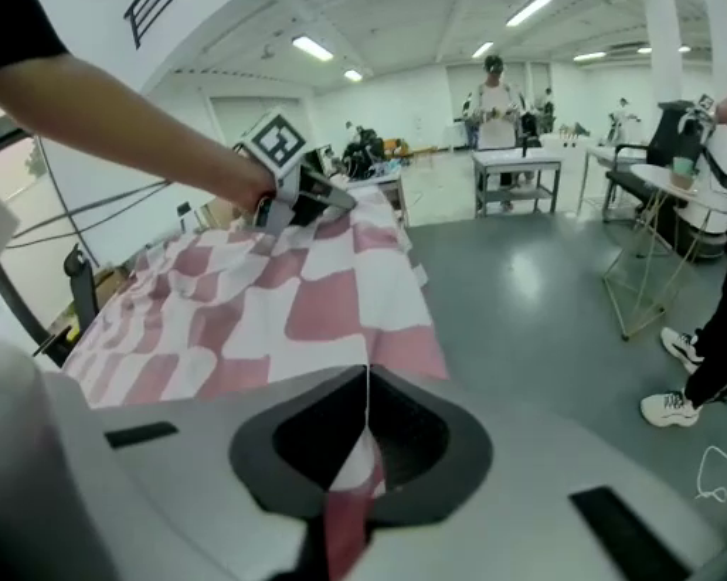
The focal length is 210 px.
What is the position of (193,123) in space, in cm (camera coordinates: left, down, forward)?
(250.5, -230.0, 205.6)

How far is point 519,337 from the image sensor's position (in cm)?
84.7

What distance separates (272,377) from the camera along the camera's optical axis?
0.148 metres

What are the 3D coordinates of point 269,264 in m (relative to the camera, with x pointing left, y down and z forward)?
(0.128, -0.034, 0.279)

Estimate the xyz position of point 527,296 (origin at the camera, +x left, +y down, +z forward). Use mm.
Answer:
(-867, 54, 966)

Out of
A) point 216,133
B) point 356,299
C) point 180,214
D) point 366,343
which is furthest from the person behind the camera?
point 216,133

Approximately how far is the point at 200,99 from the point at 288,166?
401.0 cm

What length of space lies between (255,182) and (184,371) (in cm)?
23.0

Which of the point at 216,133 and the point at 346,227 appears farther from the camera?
the point at 216,133

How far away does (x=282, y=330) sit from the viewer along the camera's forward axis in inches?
7.11

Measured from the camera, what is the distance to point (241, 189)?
9.33 inches

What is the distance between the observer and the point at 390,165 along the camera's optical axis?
1.623m

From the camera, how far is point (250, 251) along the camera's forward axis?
1.086 feet

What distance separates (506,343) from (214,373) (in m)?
1.043

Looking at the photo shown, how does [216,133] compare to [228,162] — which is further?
[216,133]

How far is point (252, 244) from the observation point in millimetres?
353

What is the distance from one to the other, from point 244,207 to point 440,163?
5543 mm

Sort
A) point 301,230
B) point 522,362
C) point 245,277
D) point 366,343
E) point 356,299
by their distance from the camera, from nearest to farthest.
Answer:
point 366,343
point 356,299
point 245,277
point 301,230
point 522,362

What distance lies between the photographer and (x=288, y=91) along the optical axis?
387.8cm

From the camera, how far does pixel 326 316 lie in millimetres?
183

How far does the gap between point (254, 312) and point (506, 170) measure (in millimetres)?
1914

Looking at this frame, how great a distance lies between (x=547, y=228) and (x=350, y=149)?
1693 millimetres

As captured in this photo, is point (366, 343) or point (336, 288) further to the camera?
point (336, 288)
